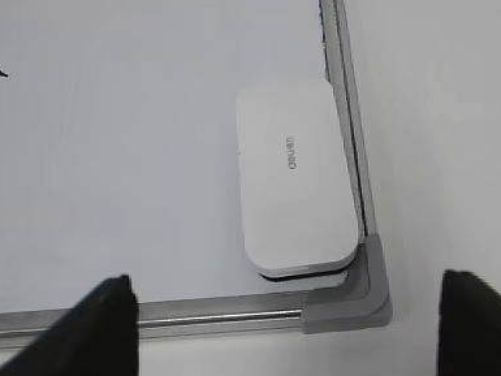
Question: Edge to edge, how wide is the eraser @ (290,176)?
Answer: 5.9 cm.

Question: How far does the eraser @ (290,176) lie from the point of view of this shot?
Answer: 35.0 cm.

